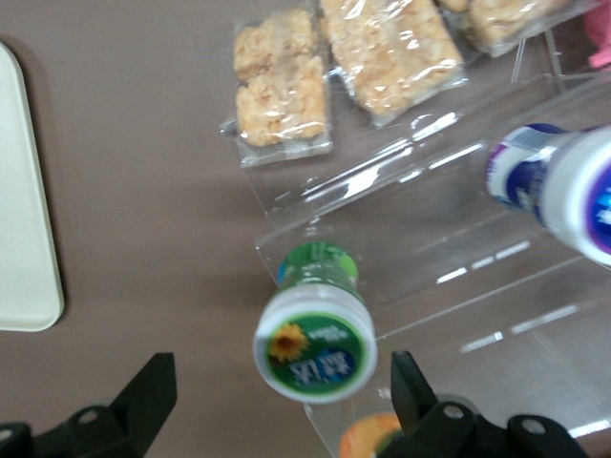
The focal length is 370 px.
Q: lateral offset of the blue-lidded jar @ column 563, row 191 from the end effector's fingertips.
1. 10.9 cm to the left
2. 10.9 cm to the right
2. 10.9 cm to the right
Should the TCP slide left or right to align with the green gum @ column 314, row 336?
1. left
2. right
2. right
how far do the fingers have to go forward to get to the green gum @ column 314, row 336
0.6 cm
